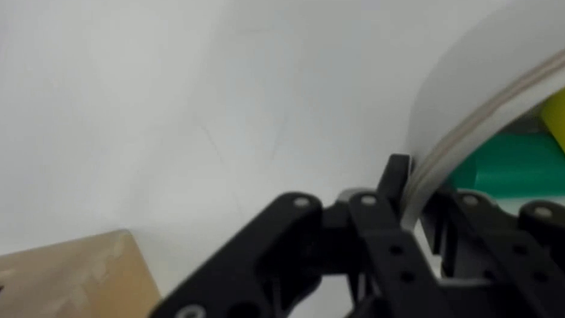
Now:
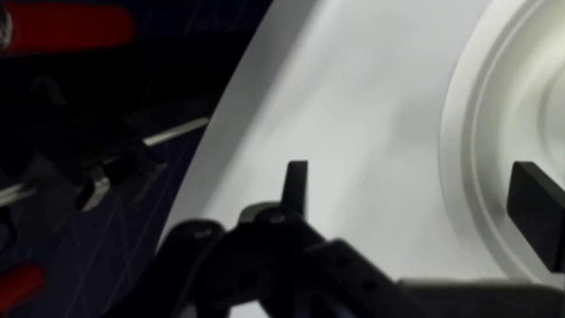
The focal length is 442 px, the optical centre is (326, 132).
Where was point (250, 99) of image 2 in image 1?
out of view
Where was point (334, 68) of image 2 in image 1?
out of view
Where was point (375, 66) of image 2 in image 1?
out of view
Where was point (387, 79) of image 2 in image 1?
out of view
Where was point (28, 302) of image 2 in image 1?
out of view
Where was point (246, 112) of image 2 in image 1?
out of view
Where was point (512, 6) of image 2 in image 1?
out of view
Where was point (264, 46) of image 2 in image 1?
out of view
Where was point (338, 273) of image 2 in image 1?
on the gripper
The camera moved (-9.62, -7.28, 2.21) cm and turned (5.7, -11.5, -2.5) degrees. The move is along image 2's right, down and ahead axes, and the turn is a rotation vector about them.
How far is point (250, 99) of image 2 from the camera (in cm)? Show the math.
Same point in image 1: out of view, so can't triangulate
Depth by eye: about 22.8 cm
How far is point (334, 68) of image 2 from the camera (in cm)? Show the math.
Same point in image 1: out of view, so can't triangulate
Depth by eye: about 21.2 cm
